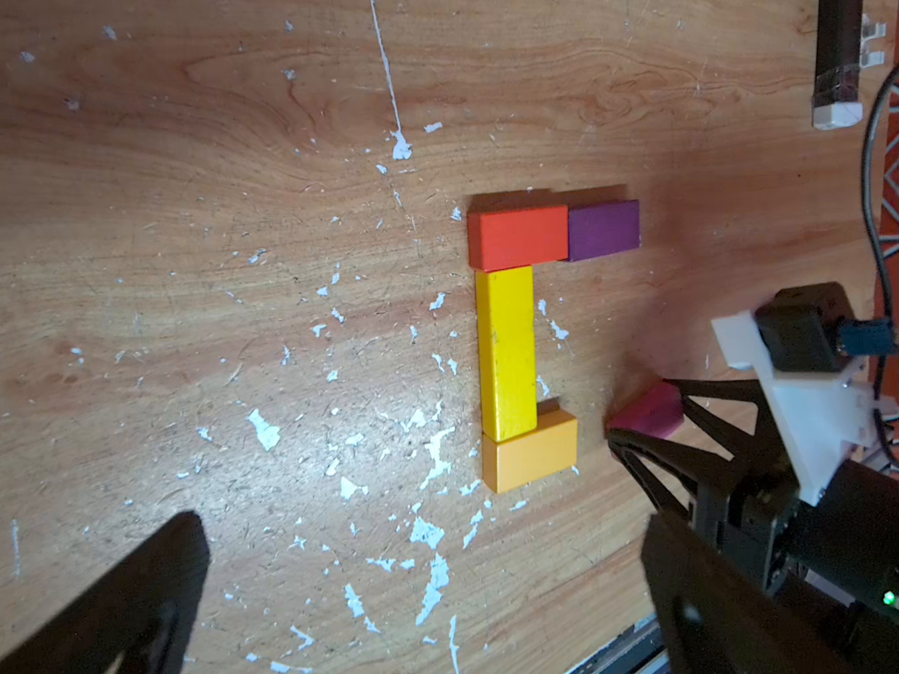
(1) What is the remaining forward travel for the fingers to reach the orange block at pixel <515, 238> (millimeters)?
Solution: I'd say 161 mm.
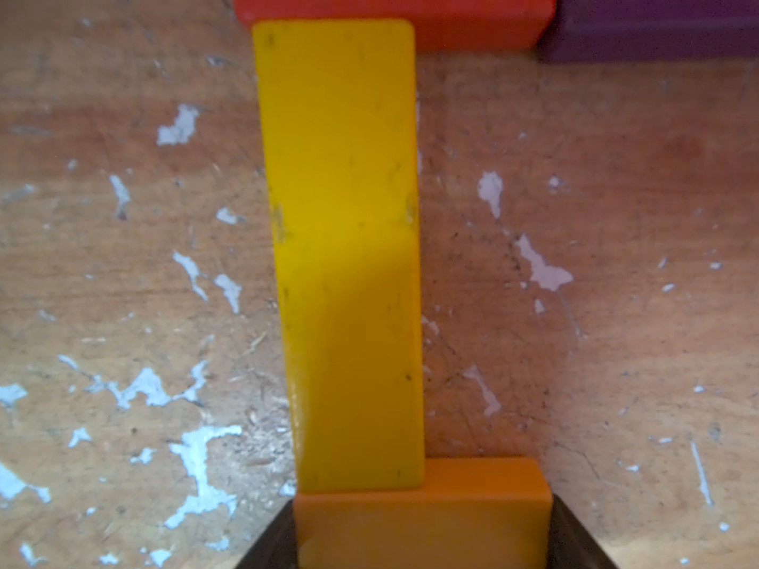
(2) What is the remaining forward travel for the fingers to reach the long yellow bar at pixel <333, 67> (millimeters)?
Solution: I'd say 16 mm.
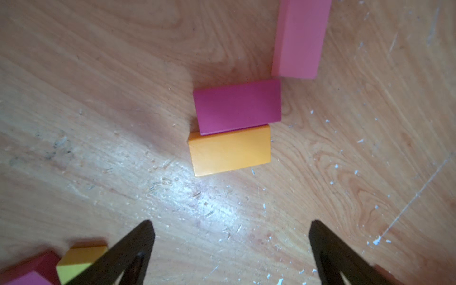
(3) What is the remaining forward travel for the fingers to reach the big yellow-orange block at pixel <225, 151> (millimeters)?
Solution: I'd say 38 mm.
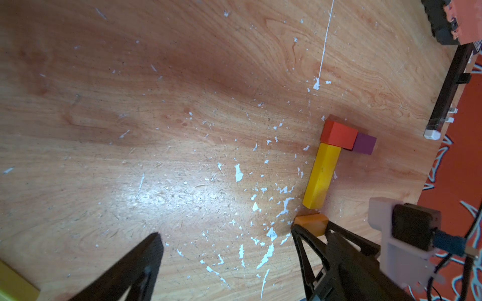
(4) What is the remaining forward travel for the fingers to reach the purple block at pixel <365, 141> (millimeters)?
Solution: I'd say 177 mm.
